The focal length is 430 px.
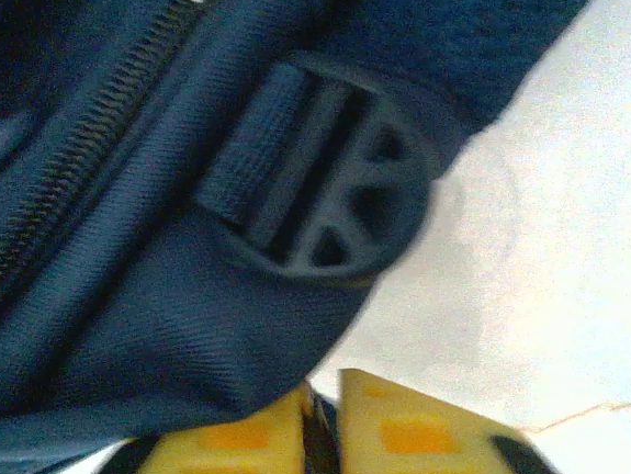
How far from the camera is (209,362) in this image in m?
0.069

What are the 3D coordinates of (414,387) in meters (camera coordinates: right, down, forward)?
(0.030, 0.046, 0.130)

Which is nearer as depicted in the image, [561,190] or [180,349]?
[180,349]

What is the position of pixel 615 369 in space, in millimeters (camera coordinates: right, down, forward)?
(84, 37, 119)

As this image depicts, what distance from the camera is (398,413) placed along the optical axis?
7.1 centimetres

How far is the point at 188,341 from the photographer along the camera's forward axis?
2.75 inches

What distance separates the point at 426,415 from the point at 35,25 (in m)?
0.125

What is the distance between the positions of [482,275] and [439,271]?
0.039 feet

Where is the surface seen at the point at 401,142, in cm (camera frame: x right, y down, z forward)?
(1.3, -1.4, 6.5)

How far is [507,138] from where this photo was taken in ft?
0.377

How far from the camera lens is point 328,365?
13.4 centimetres

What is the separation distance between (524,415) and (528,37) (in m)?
0.104

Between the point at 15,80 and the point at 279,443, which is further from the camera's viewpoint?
the point at 15,80

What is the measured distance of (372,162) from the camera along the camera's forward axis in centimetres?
6.6

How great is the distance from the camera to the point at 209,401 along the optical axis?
6.8cm

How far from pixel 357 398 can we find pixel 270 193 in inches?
1.52

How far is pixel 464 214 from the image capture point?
0.393ft

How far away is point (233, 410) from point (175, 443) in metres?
0.011

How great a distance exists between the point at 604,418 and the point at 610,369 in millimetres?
15

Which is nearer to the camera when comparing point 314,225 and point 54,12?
point 314,225

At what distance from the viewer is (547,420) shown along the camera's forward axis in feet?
0.408
